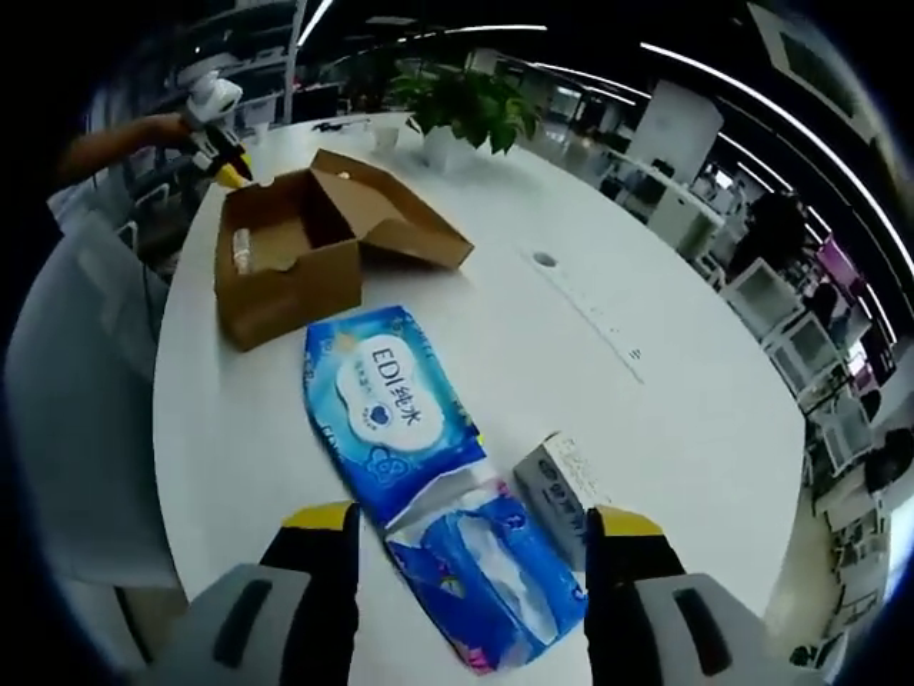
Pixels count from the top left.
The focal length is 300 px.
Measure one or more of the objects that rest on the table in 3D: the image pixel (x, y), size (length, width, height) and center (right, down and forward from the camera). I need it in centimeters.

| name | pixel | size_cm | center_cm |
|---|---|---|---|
| blue wet wipes pack | [377, 392] | [17.4, 11.6, 4.2] | [-6.4, 5.2, 24.4] |

